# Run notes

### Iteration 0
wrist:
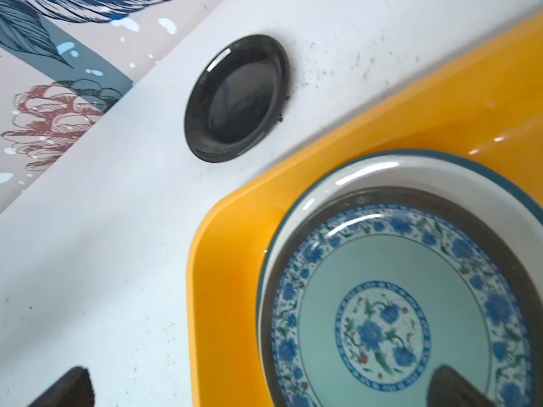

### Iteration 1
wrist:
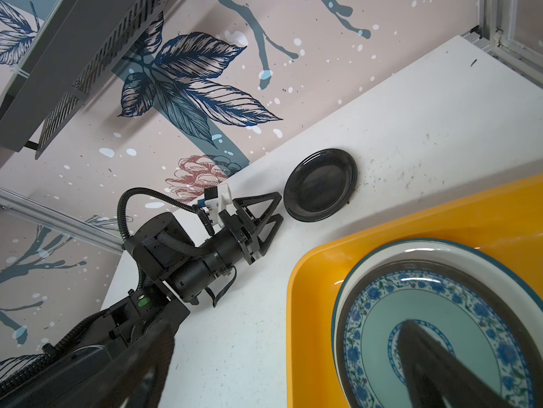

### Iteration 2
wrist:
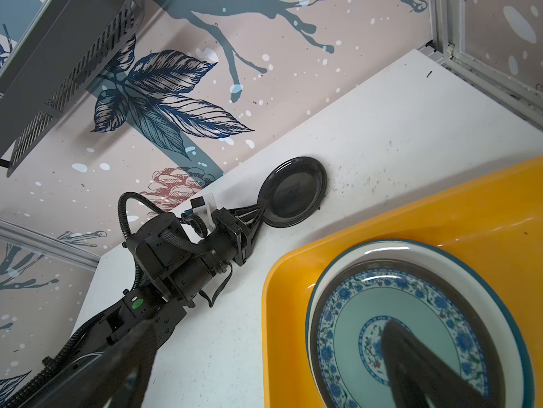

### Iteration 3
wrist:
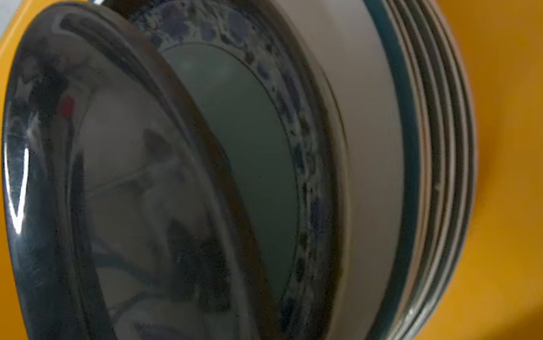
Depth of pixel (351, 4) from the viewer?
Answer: Looking through the camera, pixel (351, 4) is about 120 mm away.
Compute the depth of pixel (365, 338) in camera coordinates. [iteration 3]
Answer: From the lens, pixel (365, 338) is about 125 mm away.
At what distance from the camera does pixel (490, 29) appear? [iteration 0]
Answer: In camera coordinates, pixel (490, 29) has a depth of 263 mm.
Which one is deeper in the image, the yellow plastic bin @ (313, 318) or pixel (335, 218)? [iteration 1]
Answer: Ranking pixel (335, 218) and the yellow plastic bin @ (313, 318) by depth, the farther comes out as pixel (335, 218).
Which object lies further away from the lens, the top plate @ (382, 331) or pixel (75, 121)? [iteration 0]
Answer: Seen from the camera, of the top plate @ (382, 331) and pixel (75, 121) the further one is pixel (75, 121).
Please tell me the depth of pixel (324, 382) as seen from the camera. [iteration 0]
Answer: By my estimate, pixel (324, 382) is 209 mm from the camera.
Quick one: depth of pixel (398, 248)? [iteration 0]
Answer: From the lens, pixel (398, 248) is about 203 mm away.
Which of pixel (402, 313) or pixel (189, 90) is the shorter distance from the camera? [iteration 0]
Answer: Measured from the camera, the closer of pixel (402, 313) and pixel (189, 90) is pixel (402, 313).
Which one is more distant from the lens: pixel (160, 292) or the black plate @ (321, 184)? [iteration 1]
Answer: As for pixel (160, 292) and the black plate @ (321, 184), the farther away is the black plate @ (321, 184).
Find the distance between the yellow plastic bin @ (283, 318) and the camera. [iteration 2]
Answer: The distance from the camera to the yellow plastic bin @ (283, 318) is 302 mm.
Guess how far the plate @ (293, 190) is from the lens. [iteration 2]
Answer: Relative to the camera, the plate @ (293, 190) sits at a depth of 454 mm.
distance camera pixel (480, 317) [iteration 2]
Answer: The camera sees pixel (480, 317) at a depth of 188 mm.
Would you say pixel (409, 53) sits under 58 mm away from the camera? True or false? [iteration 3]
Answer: false
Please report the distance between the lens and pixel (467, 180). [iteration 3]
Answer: Pixel (467, 180) has a depth from the camera of 132 mm.
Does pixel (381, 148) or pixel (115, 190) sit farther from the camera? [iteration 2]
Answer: For pixel (381, 148) versus pixel (115, 190), the deeper object is pixel (115, 190).
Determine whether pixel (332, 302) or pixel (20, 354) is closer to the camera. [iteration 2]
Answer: Of pixel (332, 302) and pixel (20, 354), the shallower in depth is pixel (332, 302).
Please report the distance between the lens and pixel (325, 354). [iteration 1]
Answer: Pixel (325, 354) has a depth from the camera of 281 mm.
